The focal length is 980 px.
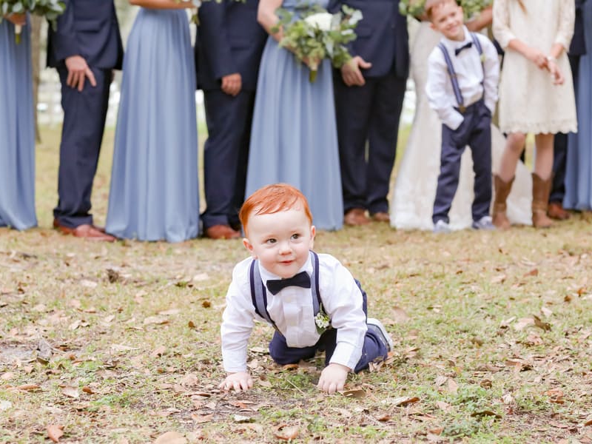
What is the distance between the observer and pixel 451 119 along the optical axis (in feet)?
25.5

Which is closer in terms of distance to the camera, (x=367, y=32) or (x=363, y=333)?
(x=363, y=333)

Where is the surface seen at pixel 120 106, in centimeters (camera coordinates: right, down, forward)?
(-141, -93, 791)

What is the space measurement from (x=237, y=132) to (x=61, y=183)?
1.50 m

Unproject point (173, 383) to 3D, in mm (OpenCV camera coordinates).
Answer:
(-502, 663, 4016)

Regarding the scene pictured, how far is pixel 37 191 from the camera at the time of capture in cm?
1214

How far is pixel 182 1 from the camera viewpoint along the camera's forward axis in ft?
24.6

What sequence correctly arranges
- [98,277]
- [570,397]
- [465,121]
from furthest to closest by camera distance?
[465,121] → [98,277] → [570,397]

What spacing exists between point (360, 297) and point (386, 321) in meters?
1.19

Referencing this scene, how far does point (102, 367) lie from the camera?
426 centimetres

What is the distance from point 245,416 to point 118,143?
472 centimetres

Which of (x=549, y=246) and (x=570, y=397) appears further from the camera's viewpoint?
(x=549, y=246)

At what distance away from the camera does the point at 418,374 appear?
4136mm

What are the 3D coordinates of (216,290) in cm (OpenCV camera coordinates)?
(-47, 41, 581)

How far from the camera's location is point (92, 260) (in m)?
6.81

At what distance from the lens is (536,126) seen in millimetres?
7972

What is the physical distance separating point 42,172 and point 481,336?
10.4m

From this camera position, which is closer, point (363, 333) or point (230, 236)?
point (363, 333)

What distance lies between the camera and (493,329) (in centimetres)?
486

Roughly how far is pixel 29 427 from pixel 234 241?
4446mm

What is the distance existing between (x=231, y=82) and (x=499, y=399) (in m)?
4.74

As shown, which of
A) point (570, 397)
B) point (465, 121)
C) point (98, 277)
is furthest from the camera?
point (465, 121)

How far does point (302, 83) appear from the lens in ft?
27.0
